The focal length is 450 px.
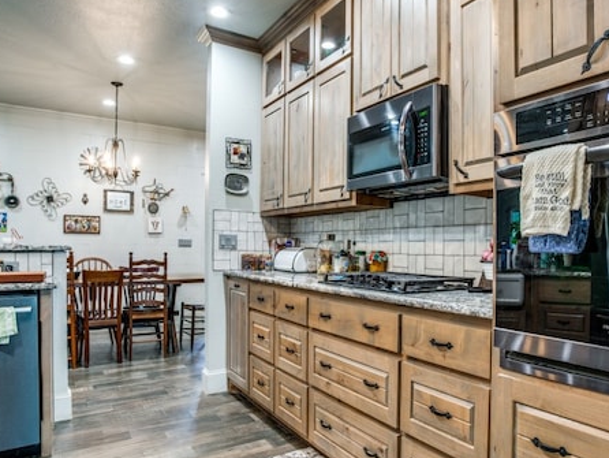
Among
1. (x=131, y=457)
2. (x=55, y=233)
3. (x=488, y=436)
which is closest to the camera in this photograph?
(x=488, y=436)

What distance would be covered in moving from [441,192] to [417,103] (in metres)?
0.52

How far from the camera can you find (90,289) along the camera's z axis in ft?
14.5

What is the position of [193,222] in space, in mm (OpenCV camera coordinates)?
(-1507, -86, 6405)

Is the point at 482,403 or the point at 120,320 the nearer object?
the point at 482,403

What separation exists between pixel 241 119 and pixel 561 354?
301 centimetres

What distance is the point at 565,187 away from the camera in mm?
1048

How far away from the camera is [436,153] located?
6.34 ft

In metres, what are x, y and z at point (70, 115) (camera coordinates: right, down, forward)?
(-2.82, -1.37, 5.86)

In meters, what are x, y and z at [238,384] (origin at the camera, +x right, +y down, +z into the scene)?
(-0.45, 1.10, 3.19)

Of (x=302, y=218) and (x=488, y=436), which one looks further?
(x=302, y=218)

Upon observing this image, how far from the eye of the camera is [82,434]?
2729 millimetres

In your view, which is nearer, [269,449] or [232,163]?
[269,449]

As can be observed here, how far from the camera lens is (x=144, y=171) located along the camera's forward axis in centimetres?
619

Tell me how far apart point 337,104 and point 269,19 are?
107 cm

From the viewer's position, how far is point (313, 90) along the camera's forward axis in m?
2.94

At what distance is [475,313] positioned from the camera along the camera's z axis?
4.46 feet

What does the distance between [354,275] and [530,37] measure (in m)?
1.42

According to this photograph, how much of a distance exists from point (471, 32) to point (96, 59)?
347cm

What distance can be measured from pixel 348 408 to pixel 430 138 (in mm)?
1251

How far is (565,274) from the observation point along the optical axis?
1090 mm

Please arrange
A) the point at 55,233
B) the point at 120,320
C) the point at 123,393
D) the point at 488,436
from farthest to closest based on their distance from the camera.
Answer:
the point at 55,233
the point at 120,320
the point at 123,393
the point at 488,436

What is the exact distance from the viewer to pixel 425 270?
8.10 feet
